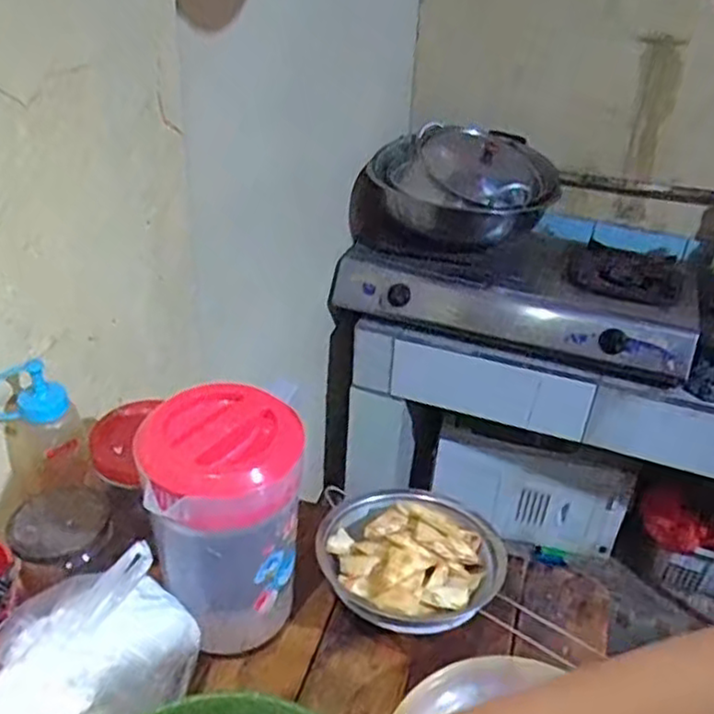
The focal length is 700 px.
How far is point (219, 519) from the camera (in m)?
0.547
